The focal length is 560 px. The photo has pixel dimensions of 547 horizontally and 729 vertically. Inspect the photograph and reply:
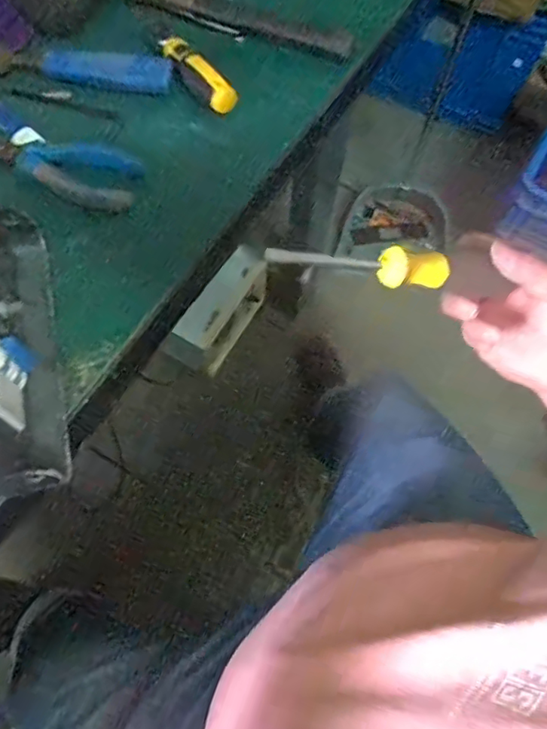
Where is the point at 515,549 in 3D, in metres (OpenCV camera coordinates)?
(0.153, 0.117, 0.355)

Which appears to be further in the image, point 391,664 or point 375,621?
point 375,621

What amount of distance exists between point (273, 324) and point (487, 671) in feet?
2.03

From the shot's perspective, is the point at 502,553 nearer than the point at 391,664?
No

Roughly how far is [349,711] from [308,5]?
2.325ft

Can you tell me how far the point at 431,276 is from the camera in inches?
13.84

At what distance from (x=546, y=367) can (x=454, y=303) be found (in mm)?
75

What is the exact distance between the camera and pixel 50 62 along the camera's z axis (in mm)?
477

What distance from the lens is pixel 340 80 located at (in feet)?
1.73

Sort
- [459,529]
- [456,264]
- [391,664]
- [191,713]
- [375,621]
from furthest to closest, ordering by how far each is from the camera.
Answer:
[191,713] > [459,529] > [456,264] > [375,621] > [391,664]

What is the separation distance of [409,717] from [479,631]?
51mm

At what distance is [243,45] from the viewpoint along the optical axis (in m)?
0.52

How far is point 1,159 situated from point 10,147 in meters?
0.01

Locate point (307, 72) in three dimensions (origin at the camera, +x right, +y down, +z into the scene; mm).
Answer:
(32, -276, 530)

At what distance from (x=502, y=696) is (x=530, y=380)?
0.22 meters

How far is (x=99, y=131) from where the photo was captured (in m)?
0.48

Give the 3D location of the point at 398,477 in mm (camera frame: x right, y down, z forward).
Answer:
(136, 123, 613)

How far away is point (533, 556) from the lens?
1.122 feet

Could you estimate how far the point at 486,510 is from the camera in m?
0.58

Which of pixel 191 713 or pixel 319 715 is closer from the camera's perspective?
pixel 319 715

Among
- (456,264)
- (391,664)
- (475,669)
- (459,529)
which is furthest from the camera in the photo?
(459,529)

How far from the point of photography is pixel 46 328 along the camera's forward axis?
0.37 m

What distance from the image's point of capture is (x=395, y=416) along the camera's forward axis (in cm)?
66.3
